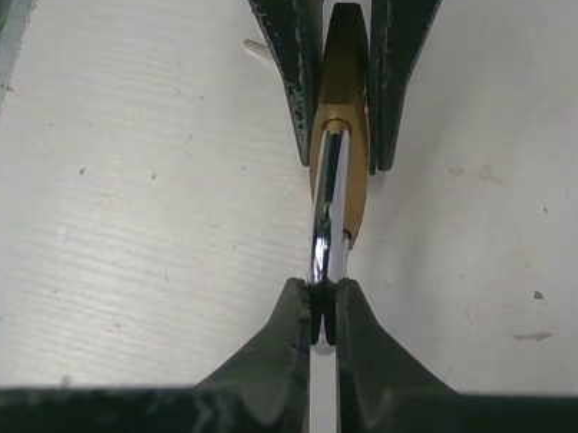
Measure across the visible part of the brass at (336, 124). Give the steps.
Actual size ≈ 1.6 cm
Endpoints: (314, 124), (367, 124)
Size in pixels = 367 − 314 = 53 px
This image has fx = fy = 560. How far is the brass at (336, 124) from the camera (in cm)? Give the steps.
Depth = focal length × actual size / size in pixels = 560 × 1.6 / 53 = 16.9 cm
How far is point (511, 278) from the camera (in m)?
0.225
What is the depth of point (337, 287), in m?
0.135
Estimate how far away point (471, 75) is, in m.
0.236
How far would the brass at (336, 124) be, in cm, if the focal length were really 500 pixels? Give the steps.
Depth = focal length × actual size / size in pixels = 500 × 1.6 / 53 = 15.1 cm
